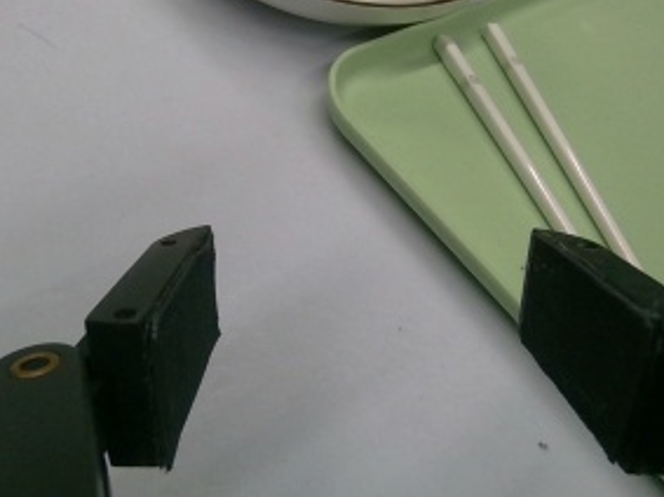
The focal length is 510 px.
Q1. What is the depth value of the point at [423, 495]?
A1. around 14.8 cm

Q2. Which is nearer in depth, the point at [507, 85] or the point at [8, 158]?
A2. the point at [8, 158]

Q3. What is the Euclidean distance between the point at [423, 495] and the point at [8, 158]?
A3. around 17.7 cm

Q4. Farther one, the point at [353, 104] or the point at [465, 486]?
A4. the point at [353, 104]

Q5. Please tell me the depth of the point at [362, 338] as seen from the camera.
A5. around 16.9 cm

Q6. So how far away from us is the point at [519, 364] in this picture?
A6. around 17.6 cm

